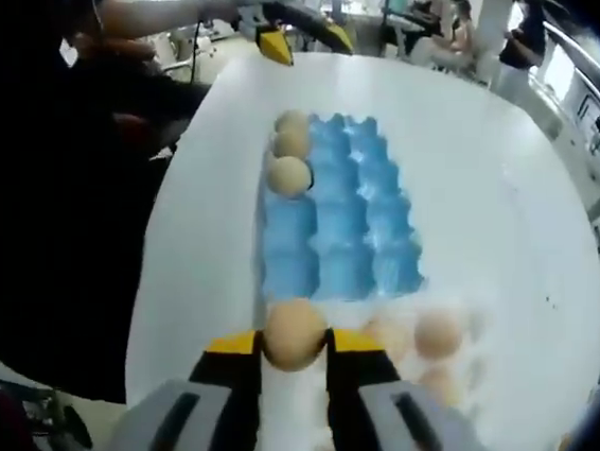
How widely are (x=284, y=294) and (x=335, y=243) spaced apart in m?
0.060

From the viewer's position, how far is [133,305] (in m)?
0.185

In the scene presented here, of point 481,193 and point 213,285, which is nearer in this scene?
point 213,285

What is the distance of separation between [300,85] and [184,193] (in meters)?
0.303

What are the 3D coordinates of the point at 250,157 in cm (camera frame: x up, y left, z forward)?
(8.9, 6.4, 27.6)

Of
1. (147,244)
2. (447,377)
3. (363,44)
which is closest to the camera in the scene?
(447,377)

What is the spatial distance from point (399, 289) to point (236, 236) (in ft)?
0.536

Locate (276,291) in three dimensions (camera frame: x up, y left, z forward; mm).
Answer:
(-52, 19, 170)

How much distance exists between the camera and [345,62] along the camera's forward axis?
0.454 metres

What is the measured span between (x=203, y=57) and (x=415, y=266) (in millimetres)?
3767

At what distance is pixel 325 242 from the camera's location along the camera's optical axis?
0.184 meters

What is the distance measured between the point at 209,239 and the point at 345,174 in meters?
0.158

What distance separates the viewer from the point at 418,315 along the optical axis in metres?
0.154

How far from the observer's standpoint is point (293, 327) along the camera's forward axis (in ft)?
0.326

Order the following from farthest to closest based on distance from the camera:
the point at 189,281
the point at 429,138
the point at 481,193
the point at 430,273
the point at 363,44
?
the point at 363,44 > the point at 429,138 > the point at 481,193 > the point at 189,281 > the point at 430,273

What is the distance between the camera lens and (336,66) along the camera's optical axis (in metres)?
0.435

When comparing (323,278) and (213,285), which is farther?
(213,285)

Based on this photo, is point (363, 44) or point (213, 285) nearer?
point (213, 285)

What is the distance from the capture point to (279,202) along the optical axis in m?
0.207

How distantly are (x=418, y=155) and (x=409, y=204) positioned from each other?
0.417 ft

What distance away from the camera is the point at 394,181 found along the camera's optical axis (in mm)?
224

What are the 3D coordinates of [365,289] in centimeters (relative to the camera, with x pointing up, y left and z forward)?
(-5.1, -5.3, 17.0)

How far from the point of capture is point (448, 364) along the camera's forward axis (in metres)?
0.127
